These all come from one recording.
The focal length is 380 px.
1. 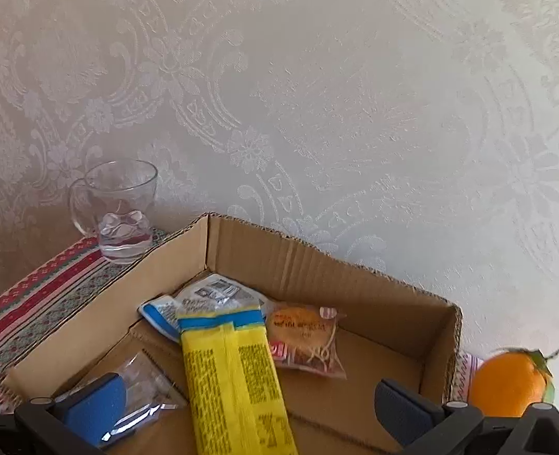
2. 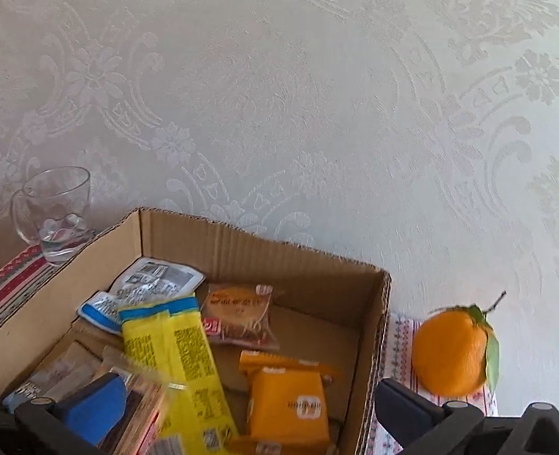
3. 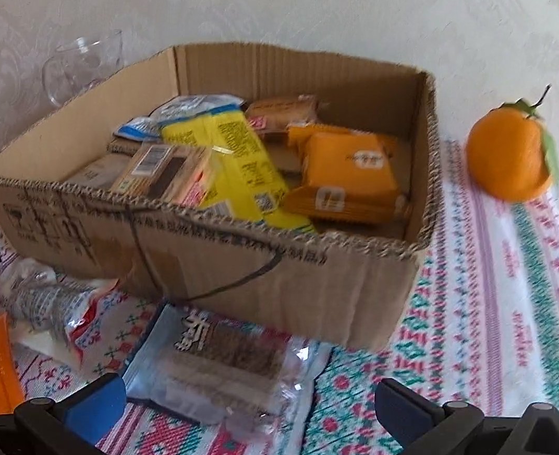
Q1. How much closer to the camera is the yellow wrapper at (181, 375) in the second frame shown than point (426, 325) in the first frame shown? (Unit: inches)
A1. 2.6 inches

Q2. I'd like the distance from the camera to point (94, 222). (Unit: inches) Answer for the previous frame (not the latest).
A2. 17.3 inches

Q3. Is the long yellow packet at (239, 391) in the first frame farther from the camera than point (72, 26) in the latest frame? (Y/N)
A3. N

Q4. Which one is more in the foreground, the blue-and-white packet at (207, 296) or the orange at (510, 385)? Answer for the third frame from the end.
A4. The orange

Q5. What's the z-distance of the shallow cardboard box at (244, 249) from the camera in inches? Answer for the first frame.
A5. 14.5 inches

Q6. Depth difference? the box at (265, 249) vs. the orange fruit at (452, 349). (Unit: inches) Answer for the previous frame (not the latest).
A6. 2.4 inches

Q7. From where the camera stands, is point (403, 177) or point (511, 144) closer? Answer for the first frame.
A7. Point (511, 144)

